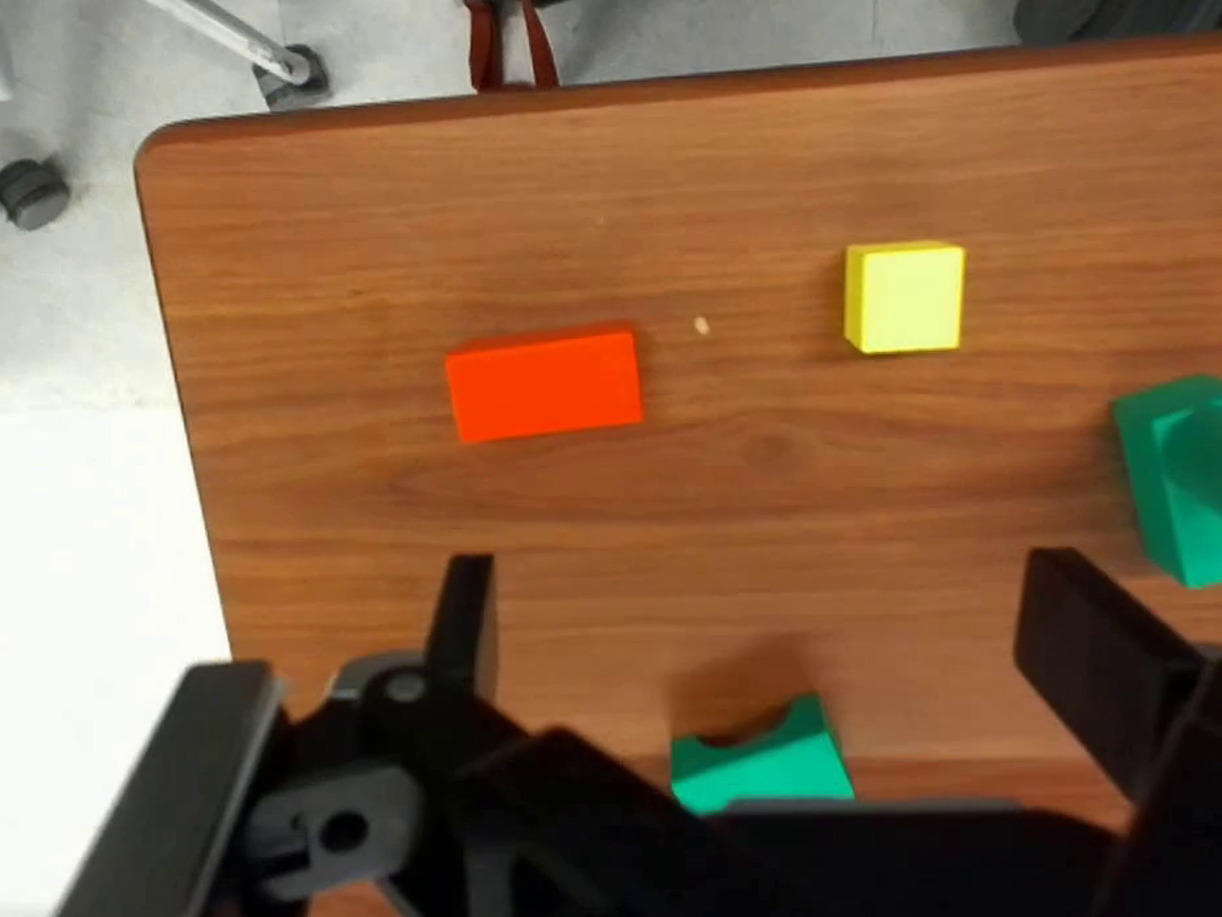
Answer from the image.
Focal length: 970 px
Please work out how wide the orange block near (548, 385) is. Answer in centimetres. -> It measures about 3.1 centimetres.
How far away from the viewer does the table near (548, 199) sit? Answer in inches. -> 12.6 inches, roughly.
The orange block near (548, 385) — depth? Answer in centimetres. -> 30.1 centimetres or so.
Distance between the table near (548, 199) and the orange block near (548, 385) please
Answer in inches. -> 2.6 inches
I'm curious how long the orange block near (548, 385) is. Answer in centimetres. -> I'd say 6.0 centimetres.
